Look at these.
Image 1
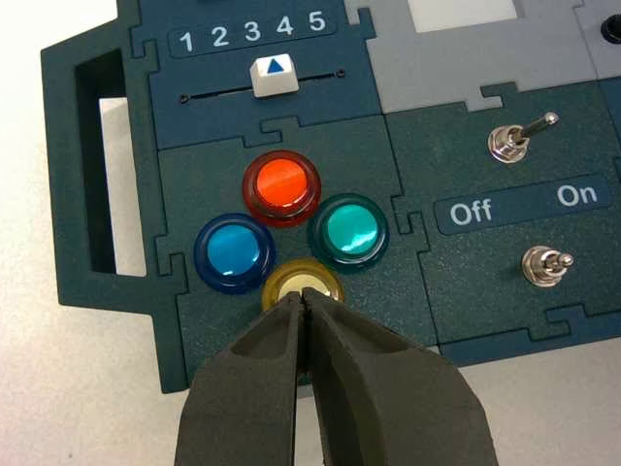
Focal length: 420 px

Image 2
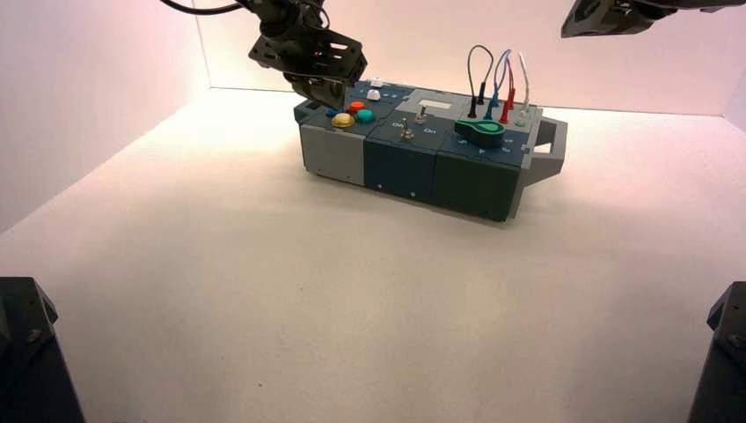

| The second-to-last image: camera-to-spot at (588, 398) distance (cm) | 25.6 |
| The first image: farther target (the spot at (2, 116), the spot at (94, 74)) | spot at (2, 116) |
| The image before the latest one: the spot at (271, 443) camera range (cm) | 6.8 |
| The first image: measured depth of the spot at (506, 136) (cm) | 18.5 |
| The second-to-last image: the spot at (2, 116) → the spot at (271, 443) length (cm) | 29.3 |
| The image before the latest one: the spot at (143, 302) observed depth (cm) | 16.2 |
